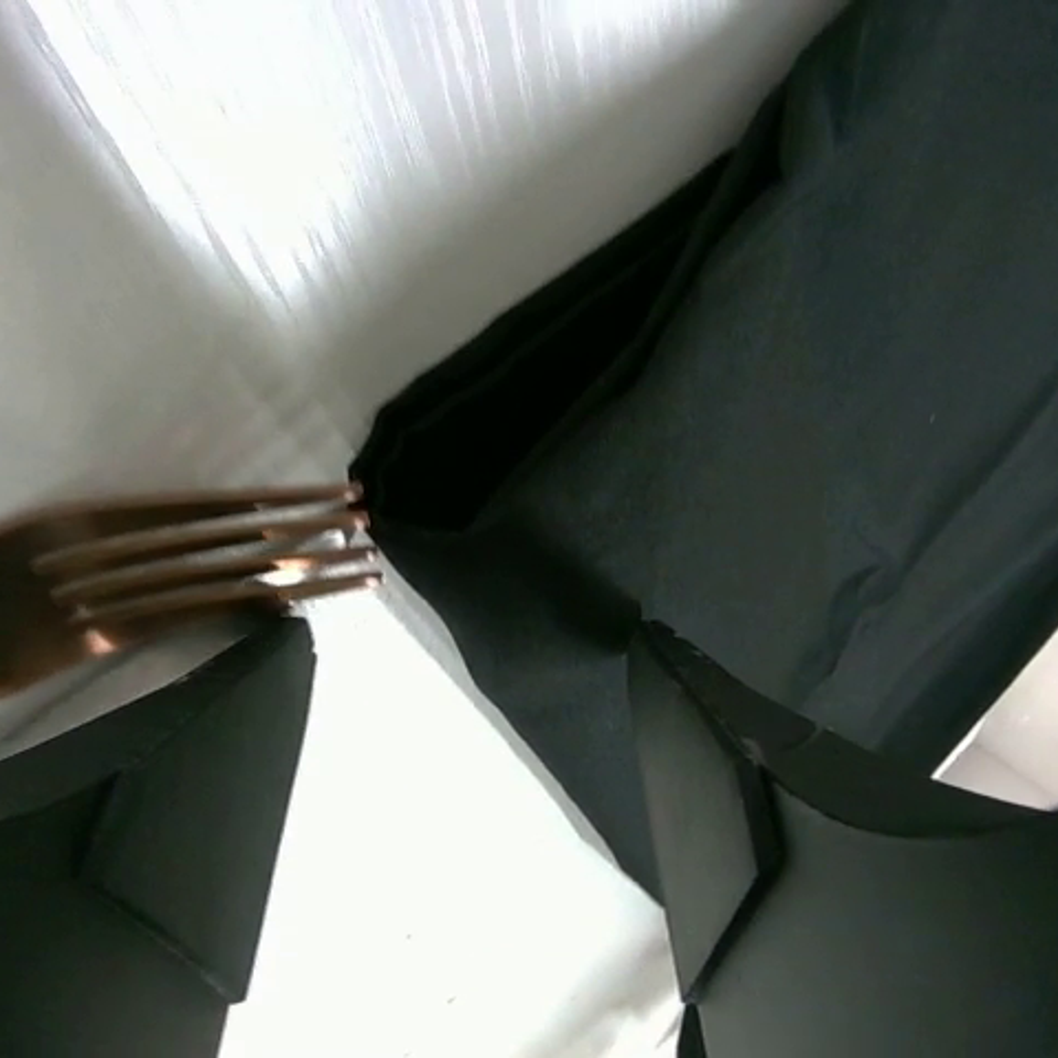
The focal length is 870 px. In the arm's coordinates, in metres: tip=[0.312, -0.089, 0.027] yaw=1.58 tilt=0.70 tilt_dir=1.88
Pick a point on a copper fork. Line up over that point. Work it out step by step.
Copper fork: pixel (113, 585)
Going straight down, the gripper lands at: (430, 587)
Offset right in the image: about -0.049 m
Offset up in the image: about 0.025 m
Image right, in the arm's axes = (cos(yaw), sin(yaw)) = (cos(1.58), sin(1.58)) = (-0.009, 1.000)
Image up, in the arm's axes = (-sin(yaw), cos(yaw)) = (-1.000, -0.009)
Move = offset right * image right + offset up * image up = -0.049 * (-0.009, 1.000) + 0.025 * (-1.000, -0.009) = (-0.025, -0.049) m
New position = tip + move = (0.312, -0.089) + (-0.025, -0.049) = (0.287, -0.138) m
Length of the move = sqrt((-0.025)^2 + (-0.049)^2) = 0.055 m
Lined up already (within 0.02 m)? 0.055 >= 0.02, so no
